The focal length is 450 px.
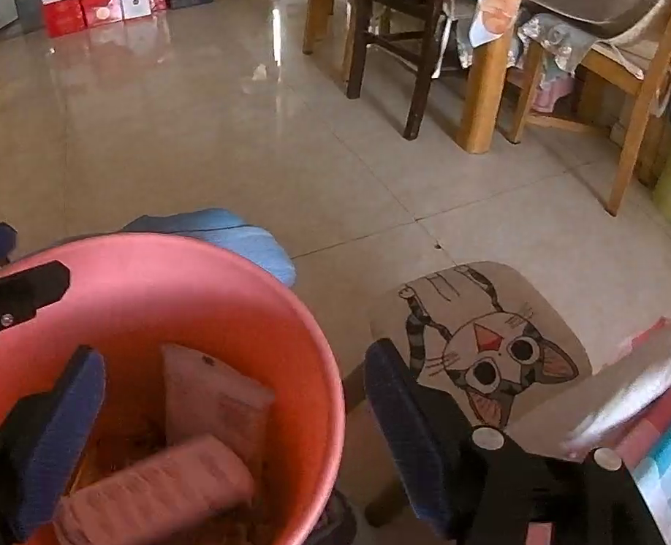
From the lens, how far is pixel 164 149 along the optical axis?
1.21 m

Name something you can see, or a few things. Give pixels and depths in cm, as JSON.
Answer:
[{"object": "pale packet", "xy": [213, 403], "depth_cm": 28.6}, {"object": "carton", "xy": [159, 494], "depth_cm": 25.0}]

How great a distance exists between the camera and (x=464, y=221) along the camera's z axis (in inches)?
42.39

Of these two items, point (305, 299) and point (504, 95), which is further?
point (504, 95)

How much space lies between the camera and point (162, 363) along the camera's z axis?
0.30 metres

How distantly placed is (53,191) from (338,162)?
0.80 m

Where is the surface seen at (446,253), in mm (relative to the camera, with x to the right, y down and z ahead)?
(255, -40, 999)

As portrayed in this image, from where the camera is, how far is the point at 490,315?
1.764ft

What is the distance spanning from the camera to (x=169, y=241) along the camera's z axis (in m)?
0.24

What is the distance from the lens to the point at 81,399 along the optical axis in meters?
0.09

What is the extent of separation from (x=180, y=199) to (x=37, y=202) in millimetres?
410

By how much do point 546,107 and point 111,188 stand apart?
1505 mm

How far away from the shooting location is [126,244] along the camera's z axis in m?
0.23

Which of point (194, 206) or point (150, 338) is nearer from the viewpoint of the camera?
point (150, 338)

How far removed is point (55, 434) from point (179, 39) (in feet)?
7.44

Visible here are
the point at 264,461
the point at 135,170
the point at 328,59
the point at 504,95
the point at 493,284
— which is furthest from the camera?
the point at 328,59

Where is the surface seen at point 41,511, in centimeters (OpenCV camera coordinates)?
(-5.0, 4.6, 6.0)

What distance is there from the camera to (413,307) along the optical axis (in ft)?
1.77
